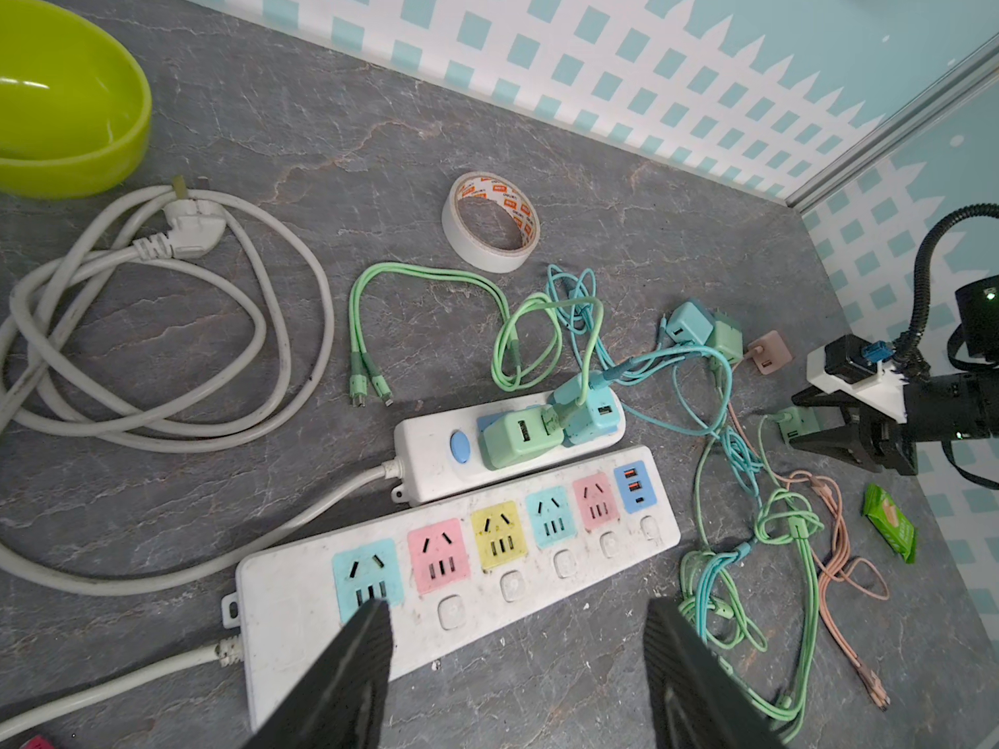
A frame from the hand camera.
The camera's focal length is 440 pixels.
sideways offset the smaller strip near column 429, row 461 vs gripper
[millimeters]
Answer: Roughly 53 millimeters left for the smaller strip near column 429, row 461.
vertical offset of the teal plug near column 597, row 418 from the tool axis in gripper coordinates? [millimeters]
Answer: The TCP, moving up or down in the end effector's frame to center on the teal plug near column 597, row 418, needs to go 71 millimeters down.
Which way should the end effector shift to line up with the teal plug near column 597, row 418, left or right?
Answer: I'd say right.
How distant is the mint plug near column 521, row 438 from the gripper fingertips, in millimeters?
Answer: 173 millimeters in a straight line.
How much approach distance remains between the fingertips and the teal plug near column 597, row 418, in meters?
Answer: Roughly 0.192 meters ahead of the tips.
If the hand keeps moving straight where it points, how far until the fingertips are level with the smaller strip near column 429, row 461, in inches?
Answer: Looks like 6.5 inches.
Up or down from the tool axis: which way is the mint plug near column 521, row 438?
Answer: In the gripper frame, pointing straight at the mint plug near column 521, row 438 requires the gripper to move down.
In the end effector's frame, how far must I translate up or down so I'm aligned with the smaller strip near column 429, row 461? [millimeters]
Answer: The gripper's vertical error to the smaller strip near column 429, row 461, expressed in its own frame, is 84 millimeters down.
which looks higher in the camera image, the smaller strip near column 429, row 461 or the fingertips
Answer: The smaller strip near column 429, row 461 is higher in the camera image.
